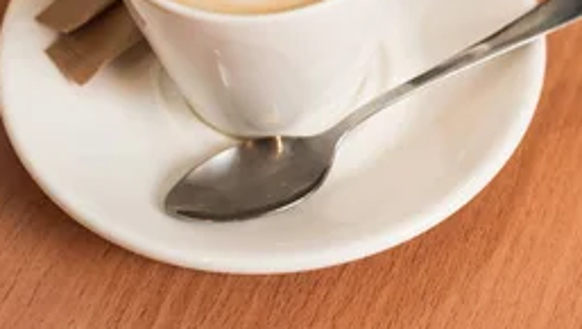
Measured from the camera, the metal spoon is 619 mm away.
Going straight from the coffee cup rim at 277,12 to the metal spoon at 311,155 covers 56 mm.
The distance between the camera and the white coffee cup comes out to 584 mm.
